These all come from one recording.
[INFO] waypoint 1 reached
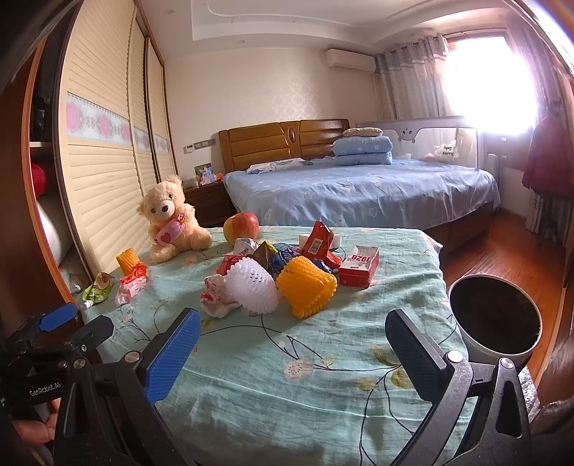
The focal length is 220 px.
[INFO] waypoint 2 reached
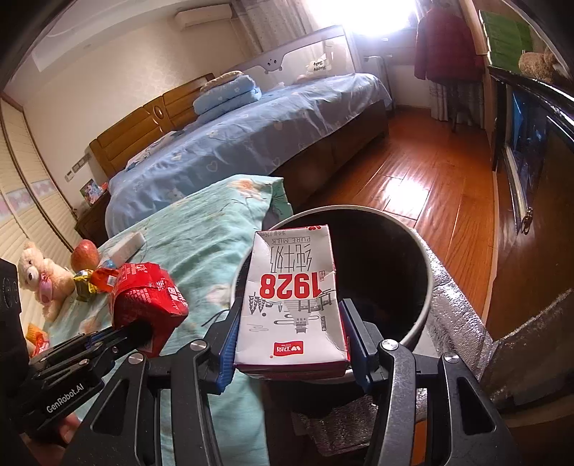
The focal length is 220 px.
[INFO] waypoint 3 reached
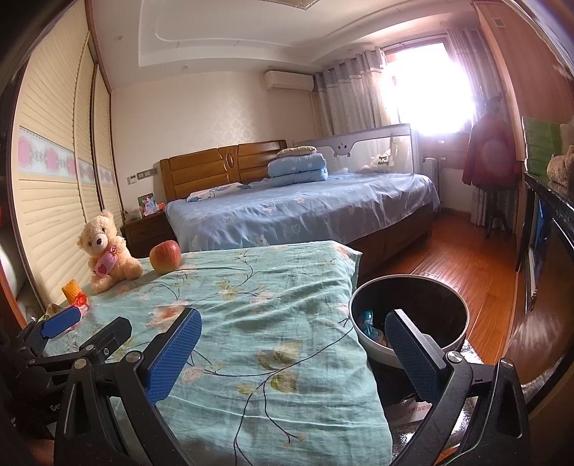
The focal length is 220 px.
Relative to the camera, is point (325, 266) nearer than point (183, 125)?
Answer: yes
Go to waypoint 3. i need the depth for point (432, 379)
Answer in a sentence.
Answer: It's 59 millimetres away.
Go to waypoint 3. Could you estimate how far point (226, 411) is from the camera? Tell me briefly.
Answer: Maybe 162 millimetres.
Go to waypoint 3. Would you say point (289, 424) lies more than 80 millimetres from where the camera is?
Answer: yes
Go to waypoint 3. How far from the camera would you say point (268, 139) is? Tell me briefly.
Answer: Depth: 2860 millimetres.
